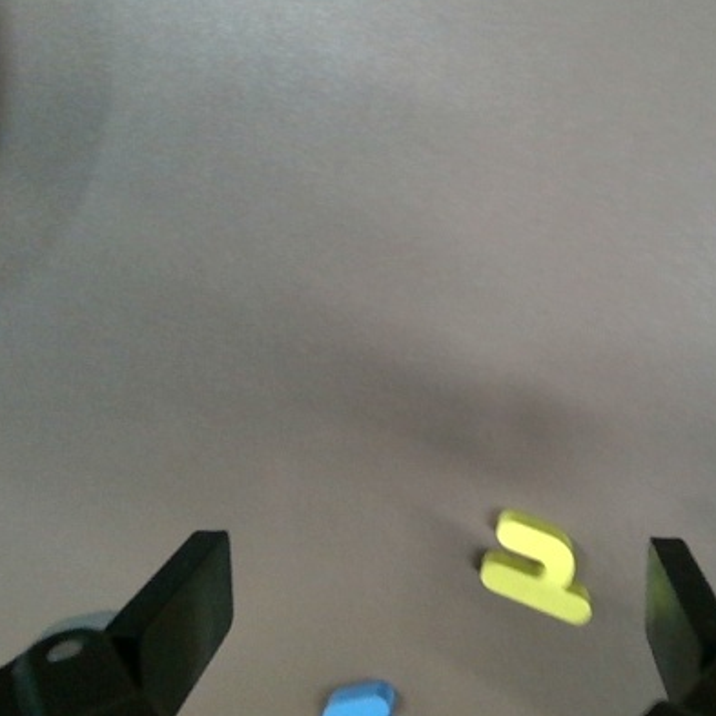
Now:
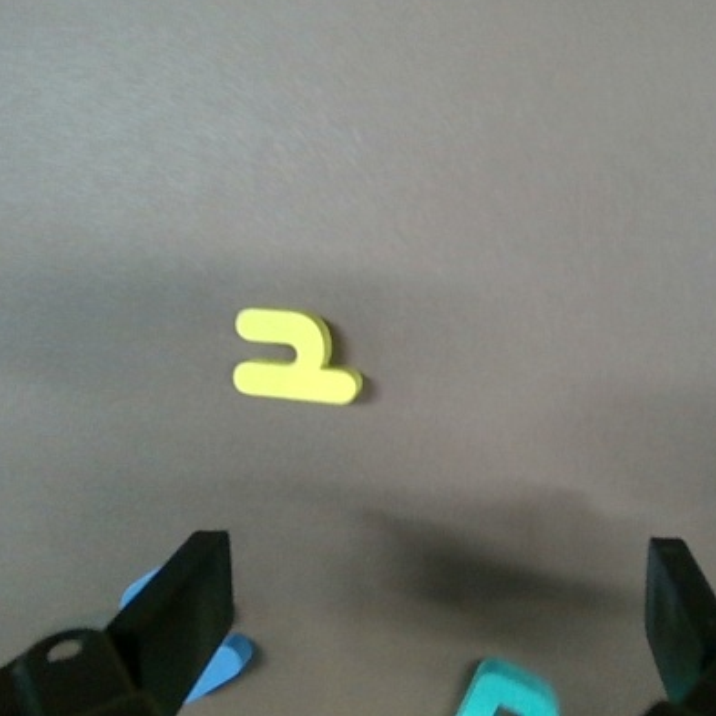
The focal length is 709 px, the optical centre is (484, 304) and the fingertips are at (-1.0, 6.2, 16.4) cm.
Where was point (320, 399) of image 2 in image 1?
[558, 614]
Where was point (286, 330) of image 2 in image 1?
[540, 548]
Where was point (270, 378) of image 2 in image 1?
[516, 584]
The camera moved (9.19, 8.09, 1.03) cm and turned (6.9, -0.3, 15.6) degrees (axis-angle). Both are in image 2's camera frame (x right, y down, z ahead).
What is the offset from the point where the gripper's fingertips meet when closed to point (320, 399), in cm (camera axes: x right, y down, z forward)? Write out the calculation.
Same point in image 1: (558, 614)
Lens distortion: small
Without the rotation = (558, 614) rotated by (-6.9, 0.3, -15.6) degrees = (664, 686)
Disparity in x = 664 − 320 = 344 px
Pixels from centre = 664 − 484 = 180 px
Depth = (focal length × move right − pixels from centre × move ahead) ÷ disparity = (709 × 9.19 − 180 × 1.03) ÷ 344 = (6515.71 − 185.4) ÷ 344 = 6330.31 ÷ 344 = 18.4 cm
Right of the camera = (x − centre x) × depth ÷ focal length = (320 − 484) × 18.4 ÷ 709 = -4.3 cm
Down from the camera = (y − centre y) × depth ÷ focal length = (399 − 304) × 18.4 ÷ 709 = 2.5 cm
Offset = (right, down, depth) − fingertips = (-4.3, 2.5, 18.4) − (-1.0, 6.2, 16.4) = (-3.3, -3.7, 2.0) cm
Is that point where the fingertips would close? no
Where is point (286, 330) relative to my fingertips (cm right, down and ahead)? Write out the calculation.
Same point in image 1: (540, 548)
Lens distortion: small
Without the rotation = (540, 548) rotated by (-6.9, 0.3, -15.6) degrees = (625, 621)
Disparity in x = 625 − 286 = 339 px
Pixels from centre = 625 − 484 = 141 px
Depth = (focal length × move right − pixels from centre × move ahead) ÷ disparity = (709 × 9.19 − 141 × 1.03) ÷ 339 = (6515.71 − 145.23) ÷ 339 = 6370.48 ÷ 339 = 18.8 cm
Right of the camera = (x − centre x) × depth ÷ focal length = (286 − 484) × 18.8 ÷ 709 = -5.3 cm
Down from the camera = (y − centre y) × depth ÷ focal length = (330 − 304) × 18.8 ÷ 709 = 0.7 cm
Offset = (right, down, depth) − fingertips = (-5.3, 0.7, 18.8) − (-1.0, 6.2, 16.4) = (-4.3, -5.5, 2.4) cm
Is that point where the fingertips would close? no
